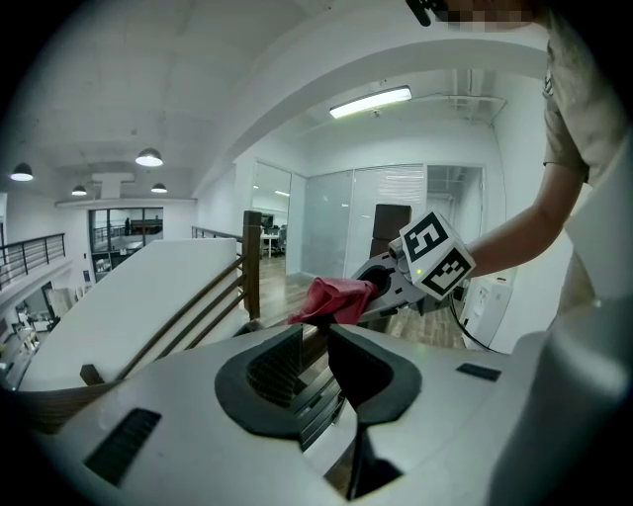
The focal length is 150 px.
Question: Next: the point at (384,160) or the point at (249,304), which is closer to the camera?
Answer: The point at (249,304).

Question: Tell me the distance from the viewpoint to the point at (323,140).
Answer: 3.07 meters.

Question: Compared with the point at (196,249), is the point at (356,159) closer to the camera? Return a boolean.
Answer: False

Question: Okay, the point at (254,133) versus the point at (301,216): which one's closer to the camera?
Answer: The point at (254,133).

